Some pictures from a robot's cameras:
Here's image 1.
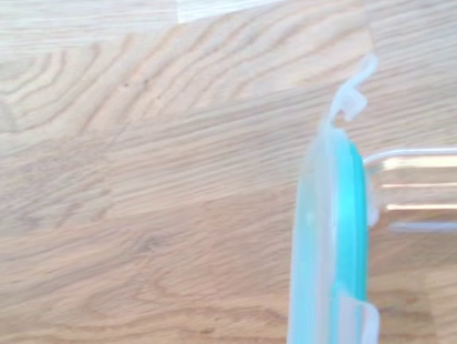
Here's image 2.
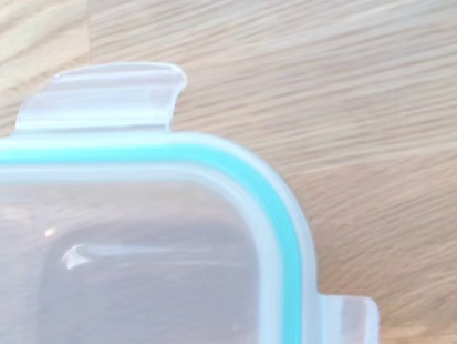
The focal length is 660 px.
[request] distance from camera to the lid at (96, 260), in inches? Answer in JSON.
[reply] {"estimate_in": 9.3}
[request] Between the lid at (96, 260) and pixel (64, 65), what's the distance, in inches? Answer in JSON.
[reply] {"estimate_in": 3.1}
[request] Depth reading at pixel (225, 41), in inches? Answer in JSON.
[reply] {"estimate_in": 9.5}
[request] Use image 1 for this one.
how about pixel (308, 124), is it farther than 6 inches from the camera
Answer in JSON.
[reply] {"estimate": true}
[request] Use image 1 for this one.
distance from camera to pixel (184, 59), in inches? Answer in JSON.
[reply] {"estimate_in": 14.2}
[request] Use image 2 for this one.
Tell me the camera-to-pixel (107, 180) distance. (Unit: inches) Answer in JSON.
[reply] {"estimate_in": 9.4}
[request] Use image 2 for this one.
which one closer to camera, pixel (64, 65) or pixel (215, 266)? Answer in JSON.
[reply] {"estimate": "pixel (215, 266)"}
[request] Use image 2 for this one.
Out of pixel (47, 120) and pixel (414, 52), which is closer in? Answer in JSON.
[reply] {"estimate": "pixel (414, 52)"}
